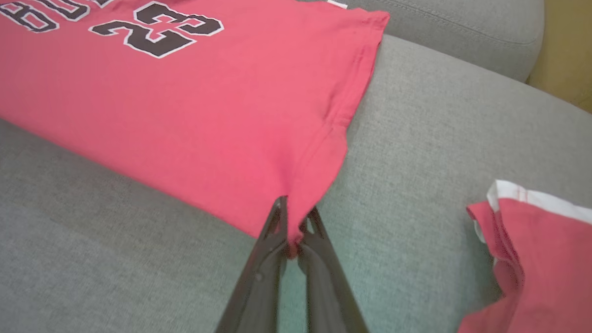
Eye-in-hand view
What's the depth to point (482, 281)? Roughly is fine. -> 0.15 m from the camera.
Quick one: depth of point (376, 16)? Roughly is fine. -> It's 0.28 m away.
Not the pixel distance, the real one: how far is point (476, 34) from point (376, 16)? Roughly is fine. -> About 0.17 m, straight-line.
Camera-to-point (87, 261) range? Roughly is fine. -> 0.14 m.
